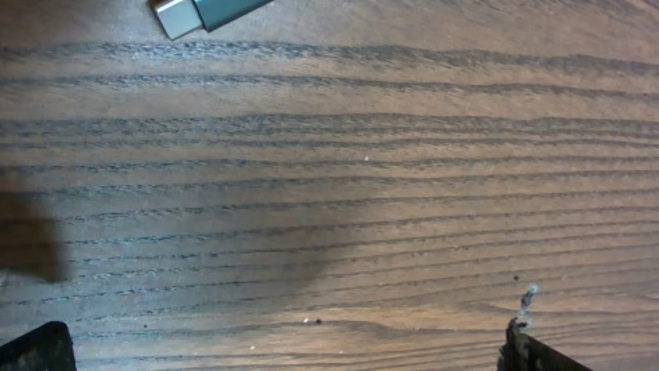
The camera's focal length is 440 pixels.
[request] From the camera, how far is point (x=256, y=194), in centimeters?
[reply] Looking through the camera, point (x=256, y=194) is about 11.6 cm away.
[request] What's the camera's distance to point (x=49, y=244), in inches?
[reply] The estimated depth of point (x=49, y=244) from the camera is 3.8 in.
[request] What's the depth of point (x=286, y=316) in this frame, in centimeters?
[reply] The distance between the lens and point (x=286, y=316) is 14.0 cm.
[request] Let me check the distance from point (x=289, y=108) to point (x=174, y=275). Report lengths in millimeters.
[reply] The distance of point (x=289, y=108) from point (x=174, y=275) is about 54 mm.
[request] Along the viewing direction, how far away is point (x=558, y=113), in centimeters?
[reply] The range from the camera to point (x=558, y=113) is 15.9 cm.
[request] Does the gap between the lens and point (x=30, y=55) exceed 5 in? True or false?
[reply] False.
